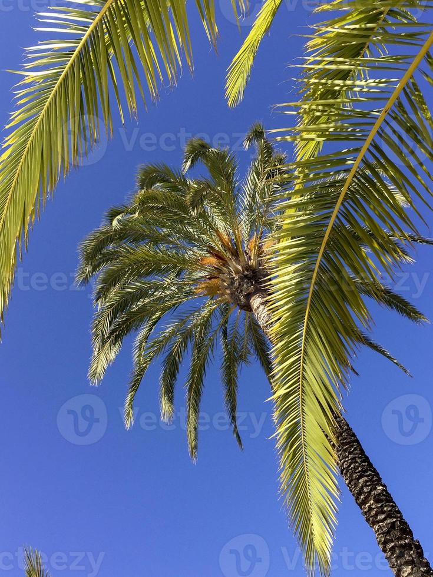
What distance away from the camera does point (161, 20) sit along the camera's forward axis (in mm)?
2531

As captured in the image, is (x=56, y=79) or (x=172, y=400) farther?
(x=172, y=400)

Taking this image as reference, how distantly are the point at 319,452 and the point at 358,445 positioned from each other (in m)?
2.80

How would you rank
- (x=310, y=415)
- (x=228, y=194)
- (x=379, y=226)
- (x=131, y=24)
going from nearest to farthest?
(x=131, y=24) < (x=379, y=226) < (x=310, y=415) < (x=228, y=194)

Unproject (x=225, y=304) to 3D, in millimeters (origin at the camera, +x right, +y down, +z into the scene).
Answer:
(213, 365, 10930)

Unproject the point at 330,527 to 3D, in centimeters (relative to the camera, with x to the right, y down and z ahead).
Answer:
(90, 189, 383)

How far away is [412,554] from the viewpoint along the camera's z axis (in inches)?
205

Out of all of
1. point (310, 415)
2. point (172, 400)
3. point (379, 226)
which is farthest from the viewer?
point (172, 400)

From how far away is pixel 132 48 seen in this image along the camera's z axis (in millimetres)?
4113

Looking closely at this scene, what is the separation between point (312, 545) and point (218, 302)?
6.79 m

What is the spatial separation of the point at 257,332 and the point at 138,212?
14.0 ft

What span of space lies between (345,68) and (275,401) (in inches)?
99.0

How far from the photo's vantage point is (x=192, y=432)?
37.6ft

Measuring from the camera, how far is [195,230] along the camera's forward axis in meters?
10.1

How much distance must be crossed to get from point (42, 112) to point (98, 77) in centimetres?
36

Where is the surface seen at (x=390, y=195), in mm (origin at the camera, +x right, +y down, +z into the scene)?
(1061, -570, 2959)

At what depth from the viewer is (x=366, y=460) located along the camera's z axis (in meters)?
6.07

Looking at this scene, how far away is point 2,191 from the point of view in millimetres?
2660

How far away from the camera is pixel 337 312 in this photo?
351 centimetres

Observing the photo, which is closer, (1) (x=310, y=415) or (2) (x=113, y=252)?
(1) (x=310, y=415)

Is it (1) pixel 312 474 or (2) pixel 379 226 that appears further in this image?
(1) pixel 312 474

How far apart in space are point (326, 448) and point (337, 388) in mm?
513

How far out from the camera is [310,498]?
391 cm
